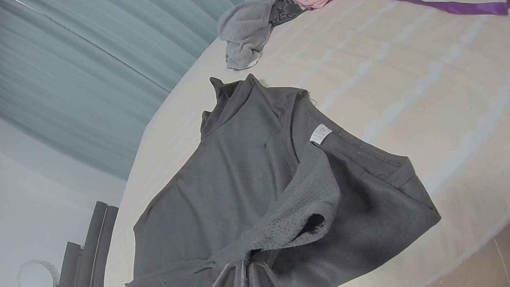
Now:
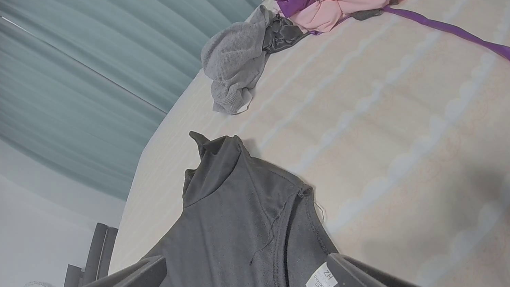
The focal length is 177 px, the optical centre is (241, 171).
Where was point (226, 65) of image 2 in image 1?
[240, 30]
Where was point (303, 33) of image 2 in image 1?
[302, 9]
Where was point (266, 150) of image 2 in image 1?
[273, 82]
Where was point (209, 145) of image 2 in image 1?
[226, 87]
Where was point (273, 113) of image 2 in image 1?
[277, 61]
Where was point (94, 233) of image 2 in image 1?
[93, 212]
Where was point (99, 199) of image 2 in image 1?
[99, 178]
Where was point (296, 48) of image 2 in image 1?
[295, 20]
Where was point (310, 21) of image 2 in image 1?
[307, 0]
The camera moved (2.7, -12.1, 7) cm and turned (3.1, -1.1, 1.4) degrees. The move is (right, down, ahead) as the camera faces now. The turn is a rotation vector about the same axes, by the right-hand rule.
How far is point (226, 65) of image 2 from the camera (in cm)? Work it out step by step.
In image 1: (240, 30)
Lens distortion: too large to triangulate
Depth by eye ≈ 33.5 cm
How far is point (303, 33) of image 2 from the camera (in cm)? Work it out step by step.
In image 1: (302, 9)
Lens distortion: too large to triangulate
Depth by eye ≈ 31.4 cm
